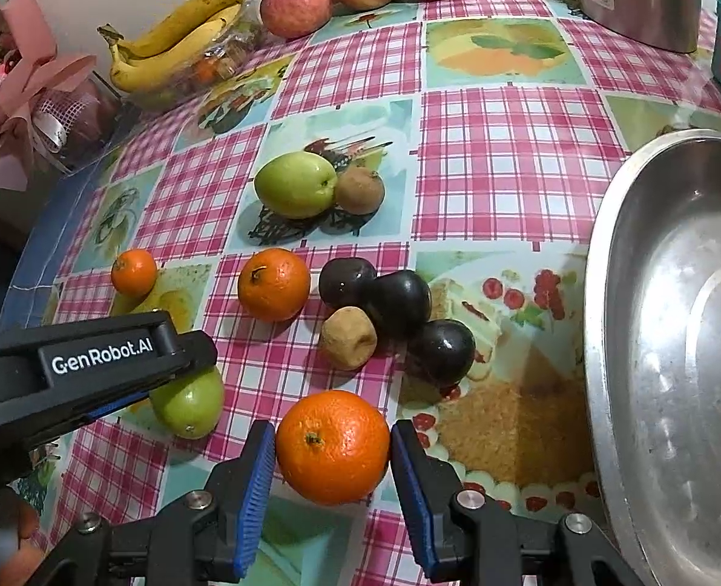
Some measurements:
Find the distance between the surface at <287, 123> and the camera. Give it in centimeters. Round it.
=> approx. 26 cm
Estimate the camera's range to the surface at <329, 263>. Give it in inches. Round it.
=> approx. 7 in
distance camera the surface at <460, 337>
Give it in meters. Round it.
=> approx. 0.14 m
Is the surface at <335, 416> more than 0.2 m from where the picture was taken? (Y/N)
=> N
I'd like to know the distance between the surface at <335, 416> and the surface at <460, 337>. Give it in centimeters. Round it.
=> approx. 6 cm
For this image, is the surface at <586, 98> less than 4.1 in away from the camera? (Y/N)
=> N
